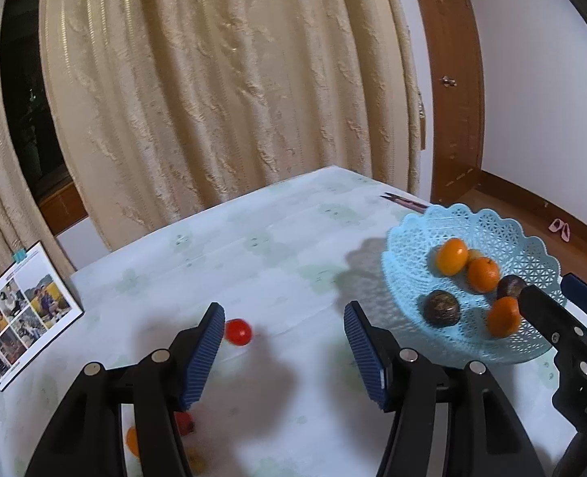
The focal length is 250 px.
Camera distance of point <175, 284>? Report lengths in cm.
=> The camera is 31.7 centimeters from point <175, 284>.
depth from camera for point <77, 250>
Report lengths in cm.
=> Its depth is about 55.2 centimeters.
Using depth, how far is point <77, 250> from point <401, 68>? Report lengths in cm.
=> It comes to 126.3 centimeters.
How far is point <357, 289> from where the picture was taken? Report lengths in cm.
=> 26.4 centimeters.
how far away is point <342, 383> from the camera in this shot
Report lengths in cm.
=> Roughly 17.9 centimeters.
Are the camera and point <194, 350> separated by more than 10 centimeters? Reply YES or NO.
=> NO
